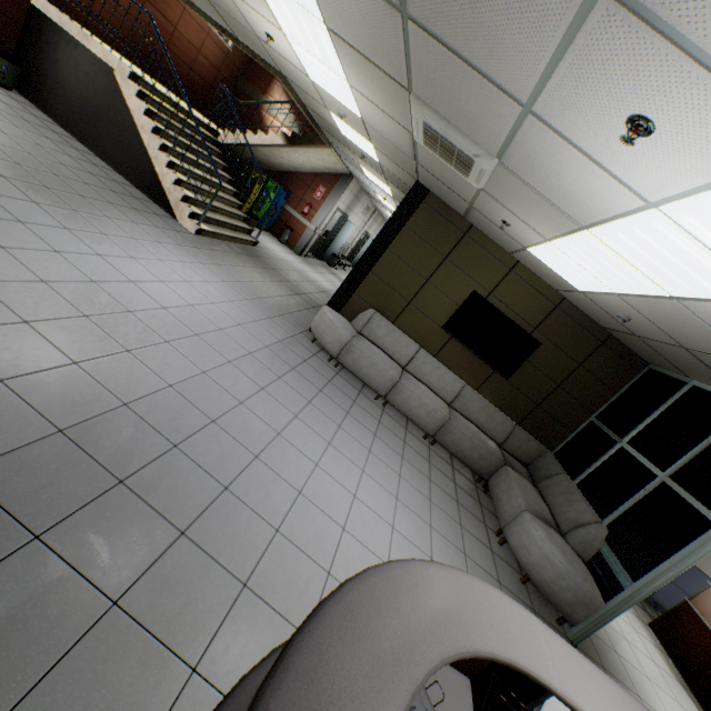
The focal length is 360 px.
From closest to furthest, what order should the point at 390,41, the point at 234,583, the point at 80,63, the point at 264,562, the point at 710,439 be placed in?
the point at 234,583, the point at 264,562, the point at 390,41, the point at 710,439, the point at 80,63

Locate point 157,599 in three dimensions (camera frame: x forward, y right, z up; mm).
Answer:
(1850, -1032, -1269)

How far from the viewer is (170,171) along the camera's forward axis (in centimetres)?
694

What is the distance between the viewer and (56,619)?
156 centimetres

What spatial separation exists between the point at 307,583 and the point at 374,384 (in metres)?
3.82

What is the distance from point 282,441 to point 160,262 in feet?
11.1

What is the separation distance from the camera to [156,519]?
2172 millimetres

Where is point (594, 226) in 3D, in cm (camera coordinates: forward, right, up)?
(304, 205, 111)

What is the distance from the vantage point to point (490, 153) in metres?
3.20

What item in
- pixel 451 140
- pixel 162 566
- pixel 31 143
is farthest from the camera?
pixel 31 143

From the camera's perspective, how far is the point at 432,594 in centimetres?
135

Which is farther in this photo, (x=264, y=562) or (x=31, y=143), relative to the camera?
(x=31, y=143)

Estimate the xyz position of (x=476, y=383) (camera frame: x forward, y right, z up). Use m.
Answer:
(6.64, 2.25, -0.53)

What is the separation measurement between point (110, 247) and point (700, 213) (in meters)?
5.68

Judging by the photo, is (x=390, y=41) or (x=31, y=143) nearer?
(x=390, y=41)

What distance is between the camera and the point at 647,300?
3.64 metres

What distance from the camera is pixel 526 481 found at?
5699 mm

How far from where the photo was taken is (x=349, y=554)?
2.94 meters

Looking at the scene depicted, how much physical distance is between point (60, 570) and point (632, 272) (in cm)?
465

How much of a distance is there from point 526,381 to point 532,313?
1.23 metres

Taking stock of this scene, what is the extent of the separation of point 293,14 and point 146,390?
392 cm

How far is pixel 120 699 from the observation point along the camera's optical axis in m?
1.49

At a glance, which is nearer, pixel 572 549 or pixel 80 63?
pixel 572 549
